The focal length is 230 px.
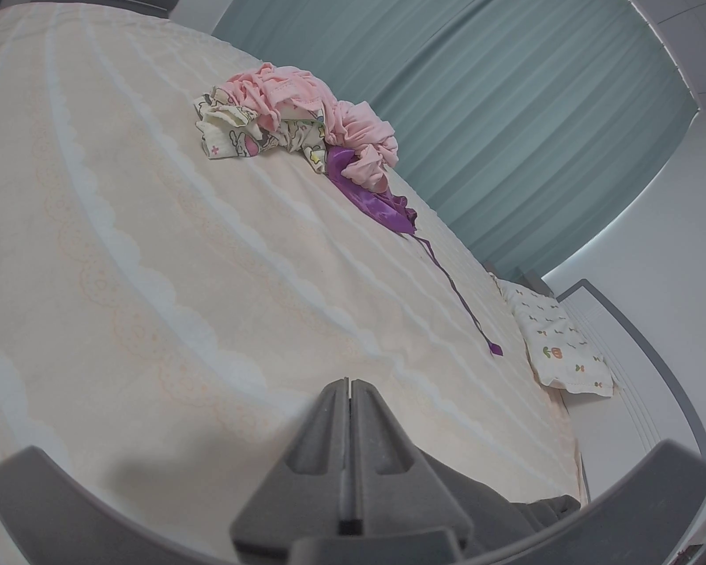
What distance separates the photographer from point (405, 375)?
0.576 ft

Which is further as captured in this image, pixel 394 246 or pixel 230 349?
pixel 394 246

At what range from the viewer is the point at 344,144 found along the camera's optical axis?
320 millimetres

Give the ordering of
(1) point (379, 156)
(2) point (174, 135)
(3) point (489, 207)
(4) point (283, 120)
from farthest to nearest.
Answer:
1. (3) point (489, 207)
2. (1) point (379, 156)
3. (4) point (283, 120)
4. (2) point (174, 135)

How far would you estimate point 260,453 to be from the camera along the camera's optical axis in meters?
0.079

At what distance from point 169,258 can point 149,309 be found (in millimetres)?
32

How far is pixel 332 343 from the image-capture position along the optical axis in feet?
0.478

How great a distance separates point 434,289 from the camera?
0.348 meters

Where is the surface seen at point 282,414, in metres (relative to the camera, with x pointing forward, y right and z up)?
(0.096, -0.032, -0.062)

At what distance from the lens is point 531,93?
0.866 meters

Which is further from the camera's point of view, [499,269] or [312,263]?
[499,269]

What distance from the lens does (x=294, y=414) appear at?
100 millimetres

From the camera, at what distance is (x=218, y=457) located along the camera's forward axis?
0.068 m

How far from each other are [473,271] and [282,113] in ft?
2.634

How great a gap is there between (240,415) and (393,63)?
1.642m

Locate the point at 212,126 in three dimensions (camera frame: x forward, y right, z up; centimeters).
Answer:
(15.7, -12.7, 13.8)

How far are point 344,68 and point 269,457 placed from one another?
1702 mm

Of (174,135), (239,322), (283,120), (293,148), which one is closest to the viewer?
(239,322)

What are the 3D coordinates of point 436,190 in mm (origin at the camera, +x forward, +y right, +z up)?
(1346, 538, 583)

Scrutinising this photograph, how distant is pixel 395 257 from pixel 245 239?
21.0 cm

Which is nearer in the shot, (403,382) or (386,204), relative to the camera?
(403,382)

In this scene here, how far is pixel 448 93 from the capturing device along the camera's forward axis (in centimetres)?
103.3

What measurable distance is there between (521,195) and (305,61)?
1.653m
